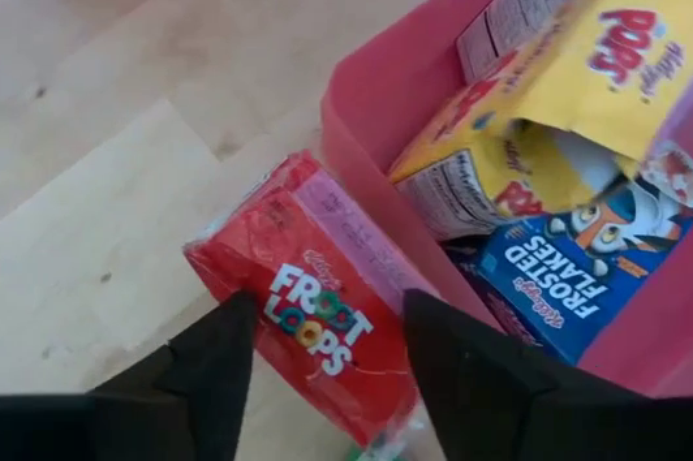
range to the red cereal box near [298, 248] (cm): 9.9
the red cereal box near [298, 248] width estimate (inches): 1.6
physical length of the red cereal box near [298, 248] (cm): 6.3
